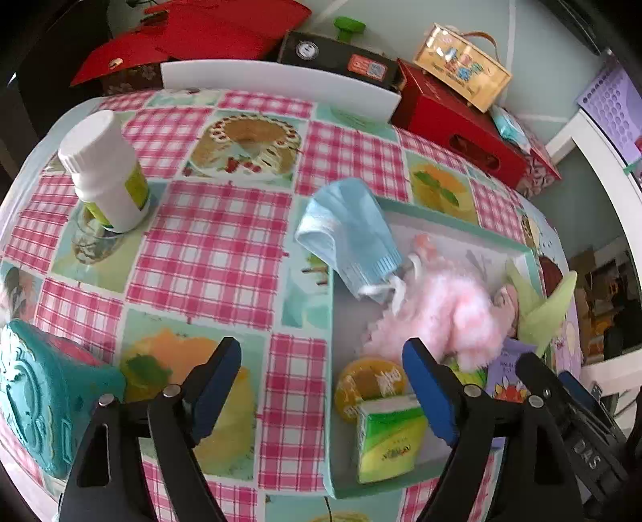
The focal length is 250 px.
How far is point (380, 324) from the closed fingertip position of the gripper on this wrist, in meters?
0.060

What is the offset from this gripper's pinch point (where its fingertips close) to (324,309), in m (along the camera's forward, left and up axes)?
(0.057, -0.004, 0.009)

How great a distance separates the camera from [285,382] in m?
0.162

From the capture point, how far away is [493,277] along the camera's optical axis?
24.6cm

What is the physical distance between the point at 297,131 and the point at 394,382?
0.889ft

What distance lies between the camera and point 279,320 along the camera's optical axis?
177mm

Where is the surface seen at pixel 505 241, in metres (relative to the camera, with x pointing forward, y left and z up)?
(0.245, -0.235, 0.044)

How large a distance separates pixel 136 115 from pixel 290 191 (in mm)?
263

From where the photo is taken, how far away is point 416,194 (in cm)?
26.1

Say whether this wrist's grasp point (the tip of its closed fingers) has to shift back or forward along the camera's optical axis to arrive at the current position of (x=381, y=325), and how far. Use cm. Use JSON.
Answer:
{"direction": "forward", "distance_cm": 4.0}

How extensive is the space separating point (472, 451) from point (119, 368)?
0.215 m

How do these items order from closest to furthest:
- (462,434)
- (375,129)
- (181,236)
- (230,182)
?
(462,434), (181,236), (230,182), (375,129)

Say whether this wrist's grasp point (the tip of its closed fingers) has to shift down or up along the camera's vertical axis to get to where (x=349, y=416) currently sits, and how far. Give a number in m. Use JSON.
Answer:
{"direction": "down", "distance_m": 0.061}

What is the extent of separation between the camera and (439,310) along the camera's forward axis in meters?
0.156

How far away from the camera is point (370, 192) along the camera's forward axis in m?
0.182

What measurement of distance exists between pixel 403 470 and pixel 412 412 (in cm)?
5.5

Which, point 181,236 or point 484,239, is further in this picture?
point 484,239

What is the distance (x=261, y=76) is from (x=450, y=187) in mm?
326

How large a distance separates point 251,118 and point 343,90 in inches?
6.39

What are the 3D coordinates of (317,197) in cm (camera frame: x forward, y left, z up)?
(15.7, 0.1, 5.2)

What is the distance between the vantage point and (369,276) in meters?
0.175

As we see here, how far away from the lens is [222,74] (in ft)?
0.886

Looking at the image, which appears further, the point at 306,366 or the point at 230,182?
the point at 230,182

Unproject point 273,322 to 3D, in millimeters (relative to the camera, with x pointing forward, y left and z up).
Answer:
(176, 34, -34)

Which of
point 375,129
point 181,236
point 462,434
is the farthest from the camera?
point 375,129

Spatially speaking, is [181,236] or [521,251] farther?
[521,251]

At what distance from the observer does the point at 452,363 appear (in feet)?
0.556
